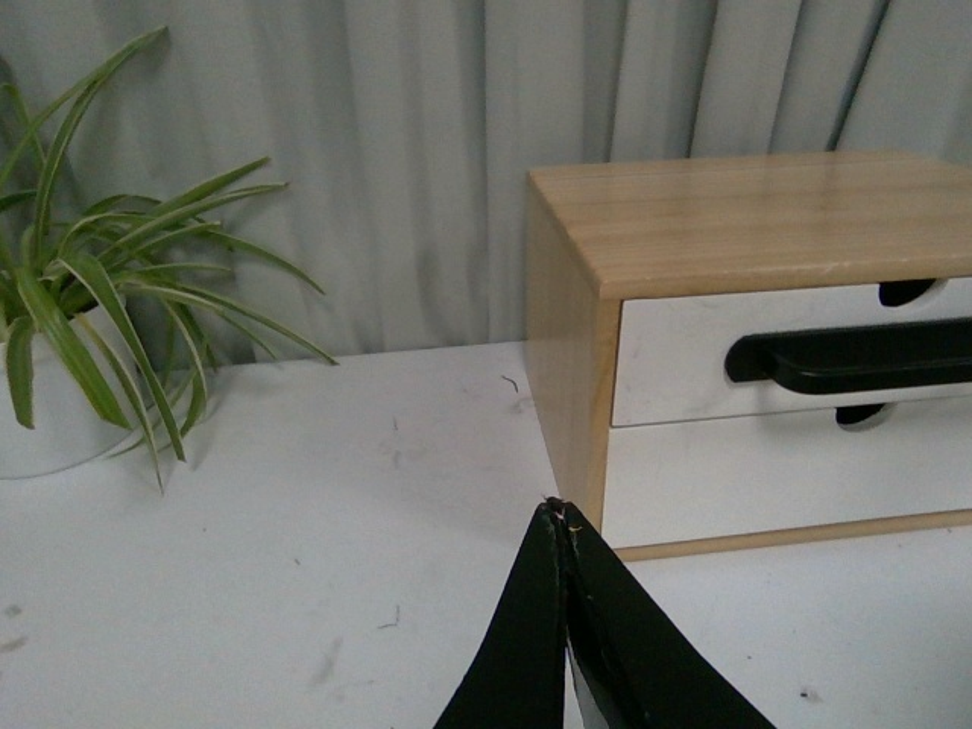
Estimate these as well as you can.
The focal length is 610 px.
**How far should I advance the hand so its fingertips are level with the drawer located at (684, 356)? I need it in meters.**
~0.210 meters

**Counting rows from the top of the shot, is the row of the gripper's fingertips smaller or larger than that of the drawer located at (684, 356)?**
larger

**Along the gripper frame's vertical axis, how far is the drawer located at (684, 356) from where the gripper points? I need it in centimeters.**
down by 8.6 centimeters

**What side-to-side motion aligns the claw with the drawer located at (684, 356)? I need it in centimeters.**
right by 9.9 centimeters

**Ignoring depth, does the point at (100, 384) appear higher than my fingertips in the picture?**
yes

